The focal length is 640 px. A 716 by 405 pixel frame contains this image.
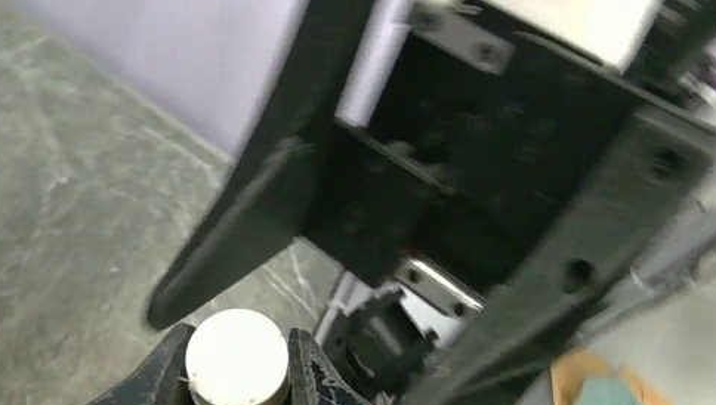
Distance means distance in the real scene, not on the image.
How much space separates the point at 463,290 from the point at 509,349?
0.059 m

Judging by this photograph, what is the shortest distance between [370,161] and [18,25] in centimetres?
74.5

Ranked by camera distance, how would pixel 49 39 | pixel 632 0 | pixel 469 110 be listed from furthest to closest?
pixel 49 39, pixel 469 110, pixel 632 0

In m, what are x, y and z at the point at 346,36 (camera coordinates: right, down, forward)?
(-0.004, -0.048, 0.193)

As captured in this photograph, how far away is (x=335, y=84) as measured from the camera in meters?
0.195

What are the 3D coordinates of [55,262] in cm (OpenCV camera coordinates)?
(-29.0, 5.6, 57.9)

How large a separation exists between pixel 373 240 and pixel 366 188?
0.019 metres

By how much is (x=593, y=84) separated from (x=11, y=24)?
0.805 metres

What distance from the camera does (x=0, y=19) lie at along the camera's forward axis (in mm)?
774

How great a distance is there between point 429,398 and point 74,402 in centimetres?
43.7

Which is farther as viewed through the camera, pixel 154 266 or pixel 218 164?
pixel 218 164

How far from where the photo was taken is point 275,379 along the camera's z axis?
106 millimetres

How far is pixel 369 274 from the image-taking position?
23.2 cm

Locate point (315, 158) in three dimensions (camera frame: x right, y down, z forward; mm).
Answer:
(-14, -14, 212)

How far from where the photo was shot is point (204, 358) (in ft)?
0.346

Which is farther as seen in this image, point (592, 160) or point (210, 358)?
point (592, 160)

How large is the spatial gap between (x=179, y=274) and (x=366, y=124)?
85mm

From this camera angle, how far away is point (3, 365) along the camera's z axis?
483mm

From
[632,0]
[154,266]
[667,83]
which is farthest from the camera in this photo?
[154,266]

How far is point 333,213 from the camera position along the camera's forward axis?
23.2 centimetres

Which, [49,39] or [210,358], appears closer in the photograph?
[210,358]

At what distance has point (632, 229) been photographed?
166 mm

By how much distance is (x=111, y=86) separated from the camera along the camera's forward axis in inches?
31.79
